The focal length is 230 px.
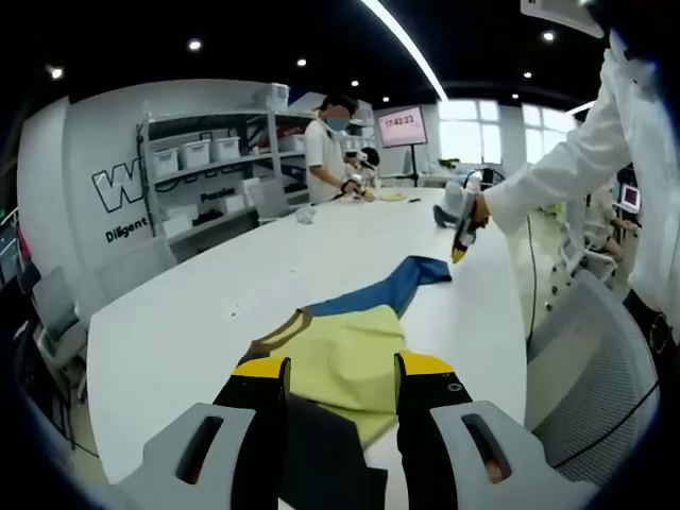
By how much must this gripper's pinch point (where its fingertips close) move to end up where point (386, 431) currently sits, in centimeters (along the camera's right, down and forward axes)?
(5.3, 16.8, 8.5)

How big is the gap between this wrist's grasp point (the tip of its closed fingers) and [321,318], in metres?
0.32

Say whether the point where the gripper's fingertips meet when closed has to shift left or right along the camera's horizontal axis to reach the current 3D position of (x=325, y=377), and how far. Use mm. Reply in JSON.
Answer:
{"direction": "left", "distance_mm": 24}

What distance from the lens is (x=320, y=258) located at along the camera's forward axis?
71.0cm

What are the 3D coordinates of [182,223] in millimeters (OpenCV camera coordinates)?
(-1507, -284, 1676)

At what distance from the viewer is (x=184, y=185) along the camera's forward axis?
2093 millimetres

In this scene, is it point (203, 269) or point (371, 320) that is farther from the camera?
point (203, 269)

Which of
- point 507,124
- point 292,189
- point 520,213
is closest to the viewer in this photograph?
point 520,213

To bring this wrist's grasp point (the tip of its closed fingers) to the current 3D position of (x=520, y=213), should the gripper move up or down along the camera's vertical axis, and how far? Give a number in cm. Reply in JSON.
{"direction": "up", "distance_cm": 13.7}

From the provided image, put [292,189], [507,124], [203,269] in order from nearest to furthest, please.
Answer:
[203,269] < [292,189] < [507,124]

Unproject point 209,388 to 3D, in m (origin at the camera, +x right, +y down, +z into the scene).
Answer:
(-0.223, 0.222, 0.274)

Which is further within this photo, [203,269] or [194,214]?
[194,214]

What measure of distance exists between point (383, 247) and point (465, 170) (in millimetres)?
3660

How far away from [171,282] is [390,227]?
90.6 centimetres

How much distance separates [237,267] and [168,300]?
0.28 m

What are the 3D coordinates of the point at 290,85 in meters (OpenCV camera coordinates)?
(-0.962, -2.990, 3.083)

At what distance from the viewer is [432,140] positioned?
190.30 inches

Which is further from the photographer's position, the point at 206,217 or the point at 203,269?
the point at 206,217

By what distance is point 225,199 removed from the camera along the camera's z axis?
2166 mm

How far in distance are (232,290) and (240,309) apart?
0.12m

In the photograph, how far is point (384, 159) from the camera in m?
4.98

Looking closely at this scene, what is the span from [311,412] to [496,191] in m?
0.53

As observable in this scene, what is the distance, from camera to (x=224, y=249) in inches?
35.99

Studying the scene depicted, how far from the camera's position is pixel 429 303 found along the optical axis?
44.0cm

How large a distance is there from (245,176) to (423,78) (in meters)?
4.27

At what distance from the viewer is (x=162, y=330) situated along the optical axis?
0.40m

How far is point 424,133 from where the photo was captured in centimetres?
168.6
